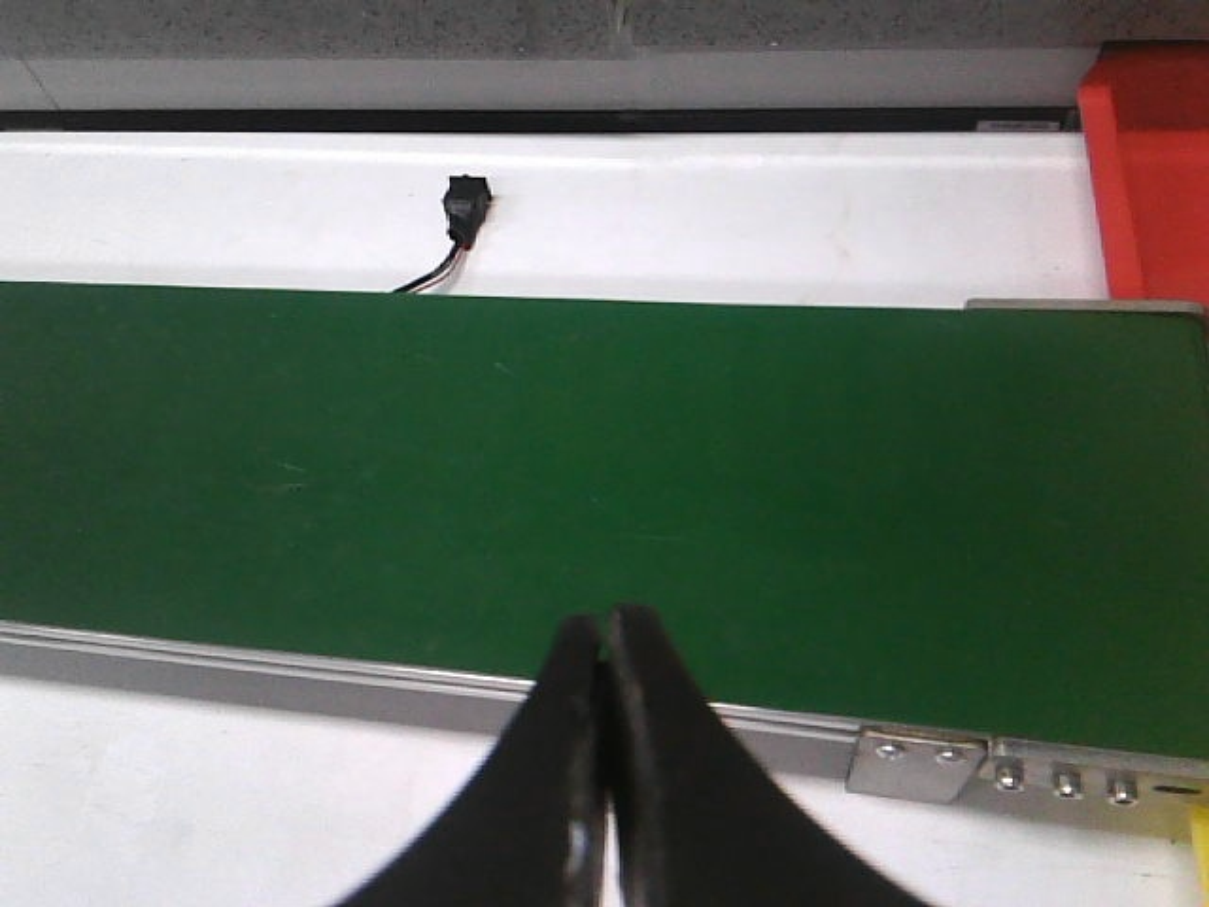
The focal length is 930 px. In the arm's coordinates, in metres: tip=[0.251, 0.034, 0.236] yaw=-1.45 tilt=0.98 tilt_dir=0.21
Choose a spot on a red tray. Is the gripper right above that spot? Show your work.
Red tray: at (1147, 171)
Where the gripper would land: (705, 898)
Error right in the picture ~ 0.226 m
Error up in the picture ~ 0.308 m
Picture right, in the arm's axes = (cos(yaw), sin(yaw)) = (cos(-1.45), sin(-1.45)) = (0.121, -0.993)
Picture up, in the arm's axes = (-sin(yaw), cos(yaw)) = (0.993, 0.121)
Move = error right * picture right + error up * picture up = 0.226 * (0.121, -0.993) + 0.308 * (0.993, 0.121) = (0.333, -0.187) m
Goal = tip + move = (0.251, 0.034) + (0.333, -0.187) = (0.584, -0.153) m
Distance to move = sqrt(0.333**2 + (-0.187)**2) = 0.382 m
Lined up (within 0.02 m)? 0.382 >= 0.02, so no
